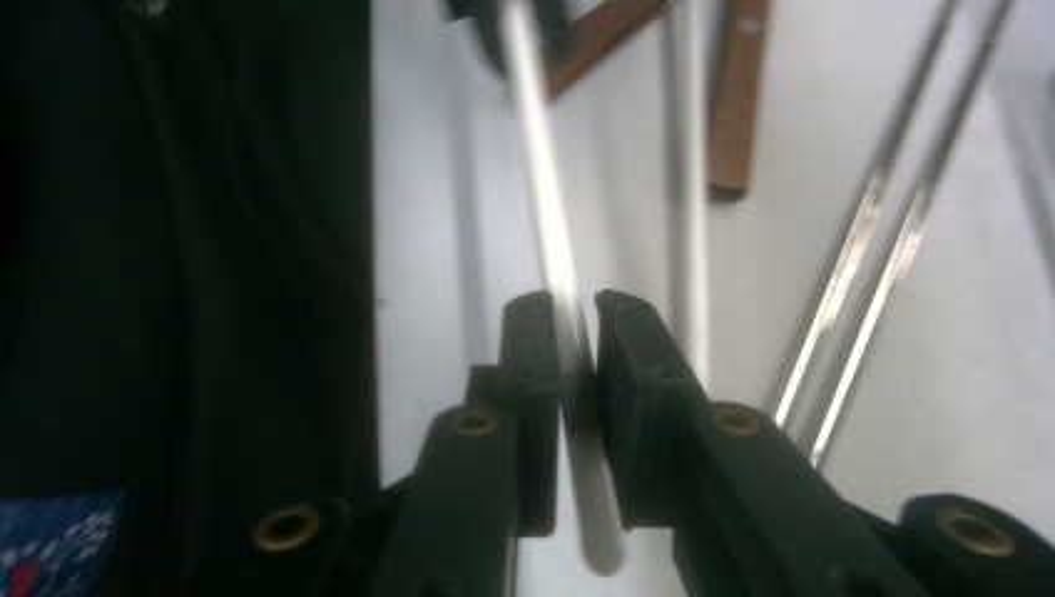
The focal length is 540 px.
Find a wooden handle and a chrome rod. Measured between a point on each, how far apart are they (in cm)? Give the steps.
Wooden handle: pixel (730, 140), depth ≈ 17.3 cm
Chrome rod: pixel (909, 235), depth ≈ 17.8 cm
Difference in the image plane ≈ 6.9 cm
Depth difference = 17.8 − 17.3 = 0.5 cm
Total distance = √(difference in the image plane² + depth difference²) = √(6.9² + 0.5²) = 6.9 cm
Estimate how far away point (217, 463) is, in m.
0.181
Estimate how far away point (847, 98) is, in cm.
18.9
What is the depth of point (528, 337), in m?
0.087
